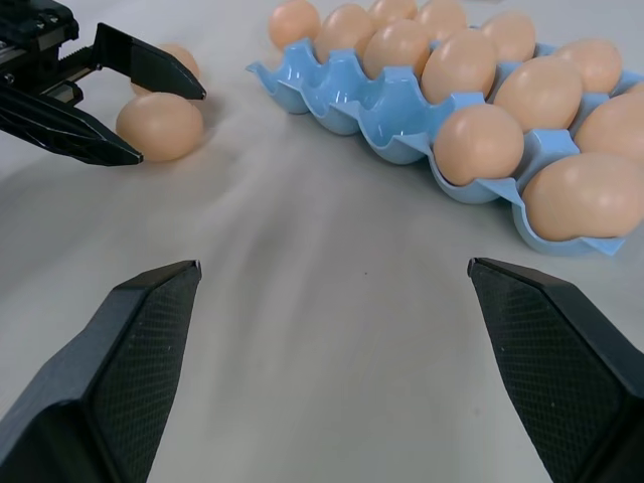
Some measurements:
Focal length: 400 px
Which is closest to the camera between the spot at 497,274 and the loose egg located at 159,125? the spot at 497,274
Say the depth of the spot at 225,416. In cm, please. about 14.8 cm
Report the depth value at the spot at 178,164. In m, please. about 0.259 m
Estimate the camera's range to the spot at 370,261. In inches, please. about 7.5 in
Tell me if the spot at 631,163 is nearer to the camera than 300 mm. yes
